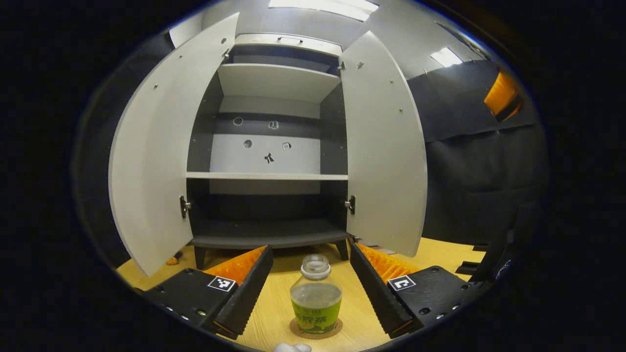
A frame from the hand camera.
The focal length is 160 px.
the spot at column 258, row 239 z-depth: 40 centimeters.
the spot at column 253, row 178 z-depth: 35 centimeters.
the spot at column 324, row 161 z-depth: 67 centimeters.
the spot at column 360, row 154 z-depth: 41 centimeters.
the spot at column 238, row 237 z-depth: 38 centimeters.
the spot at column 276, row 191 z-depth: 63 centimeters.
